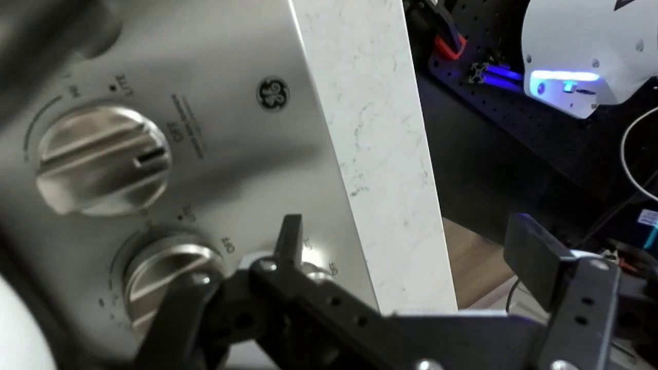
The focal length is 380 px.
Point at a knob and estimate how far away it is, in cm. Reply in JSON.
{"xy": [104, 154], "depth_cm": 12.2}
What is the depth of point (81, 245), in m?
0.159
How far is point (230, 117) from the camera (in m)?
0.175
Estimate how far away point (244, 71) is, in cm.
17.3
